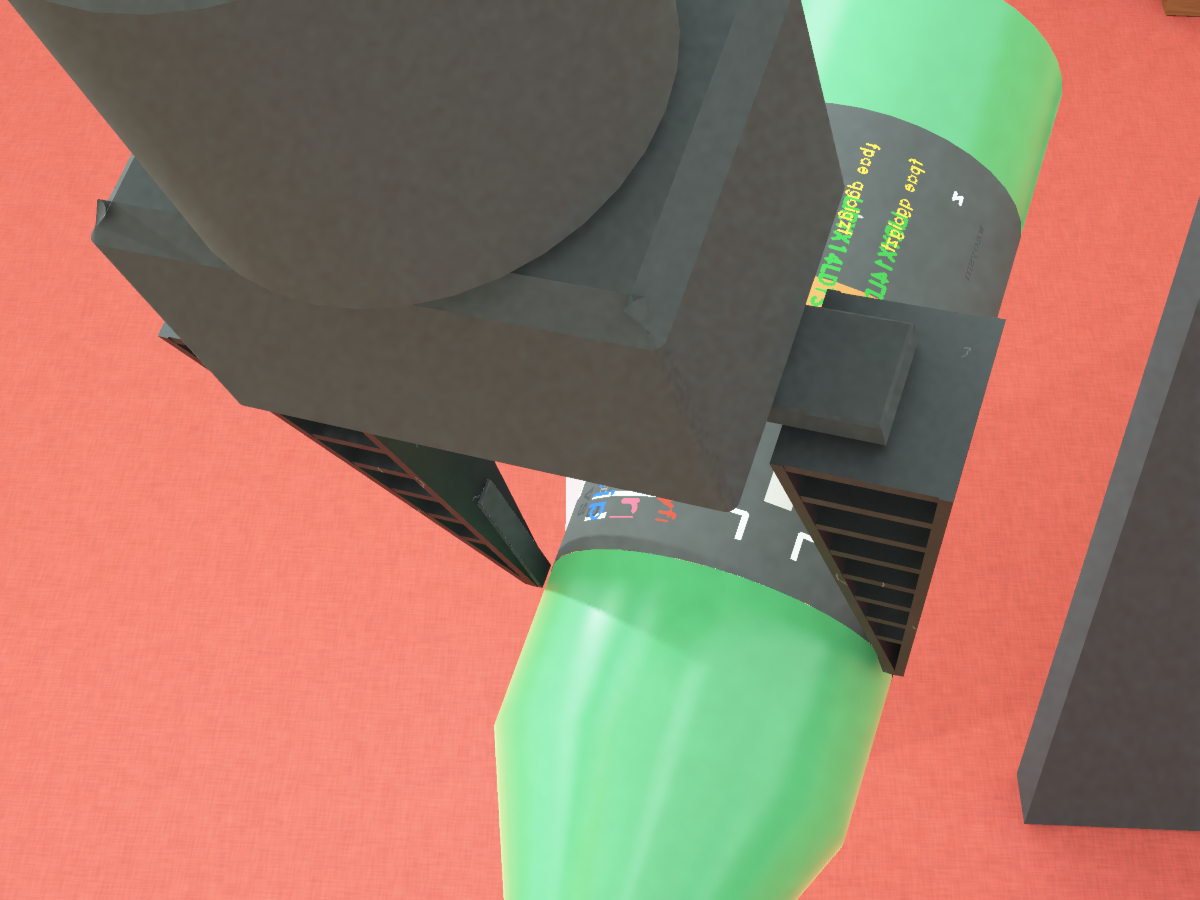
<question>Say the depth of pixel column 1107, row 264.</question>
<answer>1.9 m</answer>
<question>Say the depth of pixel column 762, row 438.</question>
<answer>0.4 m</answer>
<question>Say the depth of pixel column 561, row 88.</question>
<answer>0.2 m</answer>
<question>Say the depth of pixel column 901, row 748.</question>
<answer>1.5 m</answer>
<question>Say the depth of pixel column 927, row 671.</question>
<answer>1.5 m</answer>
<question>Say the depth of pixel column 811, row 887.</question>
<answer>1.4 m</answer>
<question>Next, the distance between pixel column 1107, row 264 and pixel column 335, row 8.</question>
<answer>1.8 m</answer>
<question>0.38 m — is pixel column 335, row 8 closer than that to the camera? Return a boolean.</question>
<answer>True</answer>
